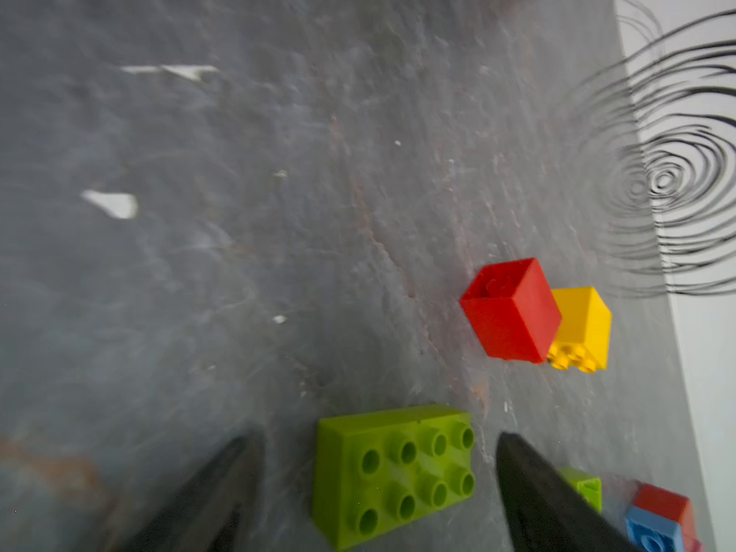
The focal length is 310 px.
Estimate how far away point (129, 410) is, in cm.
8.3
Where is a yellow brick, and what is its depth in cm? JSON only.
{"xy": [582, 330], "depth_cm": 18.7}
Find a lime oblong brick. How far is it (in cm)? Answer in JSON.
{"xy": [393, 474], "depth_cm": 10.9}
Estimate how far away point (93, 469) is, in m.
0.078
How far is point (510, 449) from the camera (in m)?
0.090
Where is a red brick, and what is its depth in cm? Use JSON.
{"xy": [511, 311], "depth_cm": 14.6}
